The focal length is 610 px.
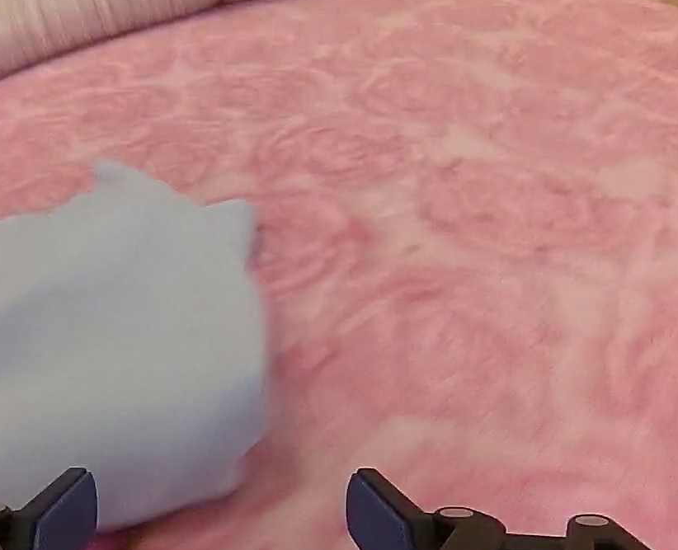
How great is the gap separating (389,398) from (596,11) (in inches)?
25.58

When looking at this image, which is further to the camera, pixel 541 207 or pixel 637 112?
pixel 637 112

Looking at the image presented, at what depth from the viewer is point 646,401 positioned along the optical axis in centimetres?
21.3

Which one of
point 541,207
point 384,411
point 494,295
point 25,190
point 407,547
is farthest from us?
point 25,190

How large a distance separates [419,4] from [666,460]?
66.0 cm

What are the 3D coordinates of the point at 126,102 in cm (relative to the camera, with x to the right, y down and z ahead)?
(-19.4, -16.7, 54.3)

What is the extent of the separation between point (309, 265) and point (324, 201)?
2.57 inches

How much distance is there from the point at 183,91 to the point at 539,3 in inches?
17.97

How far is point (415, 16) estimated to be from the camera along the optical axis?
674 millimetres

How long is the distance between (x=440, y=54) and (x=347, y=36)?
0.121 m

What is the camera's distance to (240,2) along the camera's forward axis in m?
0.816

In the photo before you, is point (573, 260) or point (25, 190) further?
point (25, 190)

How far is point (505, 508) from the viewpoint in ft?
0.601

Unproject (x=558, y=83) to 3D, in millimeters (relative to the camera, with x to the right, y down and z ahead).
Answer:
(189, -162, 481)

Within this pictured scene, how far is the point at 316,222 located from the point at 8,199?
0.253 meters

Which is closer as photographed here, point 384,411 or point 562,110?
point 384,411

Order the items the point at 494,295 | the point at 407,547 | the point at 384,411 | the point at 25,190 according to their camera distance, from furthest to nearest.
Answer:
1. the point at 25,190
2. the point at 494,295
3. the point at 384,411
4. the point at 407,547

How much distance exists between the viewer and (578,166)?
0.363 m

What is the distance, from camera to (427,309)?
0.874ft

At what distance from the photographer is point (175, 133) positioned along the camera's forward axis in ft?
1.539

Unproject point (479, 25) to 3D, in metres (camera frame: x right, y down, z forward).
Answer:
(0.160, -0.271, 0.624)

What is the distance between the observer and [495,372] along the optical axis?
23.2cm

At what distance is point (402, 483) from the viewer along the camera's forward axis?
19.4cm
